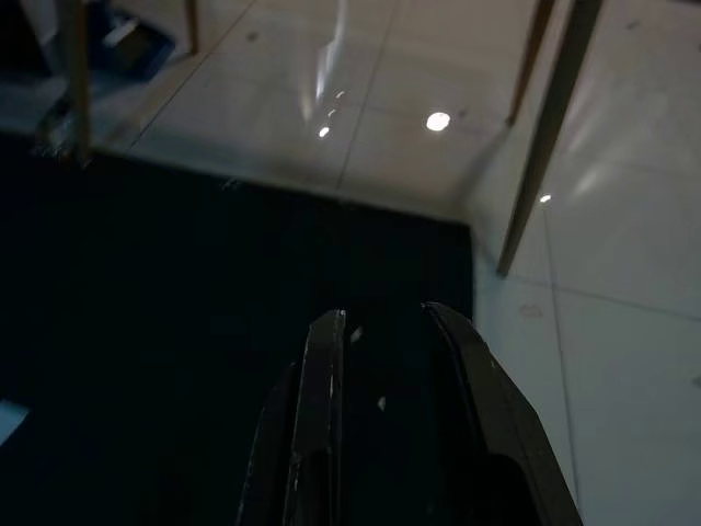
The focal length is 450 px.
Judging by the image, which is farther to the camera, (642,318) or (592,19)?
(642,318)

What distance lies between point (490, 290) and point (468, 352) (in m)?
0.940

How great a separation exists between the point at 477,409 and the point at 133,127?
4.418 feet

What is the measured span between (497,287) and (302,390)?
3.173 feet

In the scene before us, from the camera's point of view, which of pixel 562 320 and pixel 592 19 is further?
pixel 562 320

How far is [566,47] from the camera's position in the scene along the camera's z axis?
2.279 feet

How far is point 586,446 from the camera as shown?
79.5cm

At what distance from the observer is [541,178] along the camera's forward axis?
2.751 feet

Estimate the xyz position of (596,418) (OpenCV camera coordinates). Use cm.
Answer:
(45.5, 28.8, 82.7)

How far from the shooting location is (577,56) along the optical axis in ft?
2.285

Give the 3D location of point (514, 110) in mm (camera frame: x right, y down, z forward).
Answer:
(500, -455, 1356)

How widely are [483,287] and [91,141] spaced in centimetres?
104.0

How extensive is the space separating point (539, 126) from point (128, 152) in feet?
3.170

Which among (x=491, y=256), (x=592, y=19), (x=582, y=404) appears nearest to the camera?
(x=592, y=19)

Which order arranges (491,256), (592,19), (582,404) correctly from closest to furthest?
(592,19), (582,404), (491,256)

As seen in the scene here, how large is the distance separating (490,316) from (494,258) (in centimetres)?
16.3

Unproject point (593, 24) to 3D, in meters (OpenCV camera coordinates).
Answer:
(0.364, -0.352, 0.669)

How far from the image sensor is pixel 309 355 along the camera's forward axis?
3.35 inches

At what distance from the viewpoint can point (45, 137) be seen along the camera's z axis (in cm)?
113.8

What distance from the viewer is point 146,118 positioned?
124.4 centimetres

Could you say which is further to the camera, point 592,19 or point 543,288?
point 543,288

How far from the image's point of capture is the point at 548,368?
0.878 meters

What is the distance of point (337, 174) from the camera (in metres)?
1.168
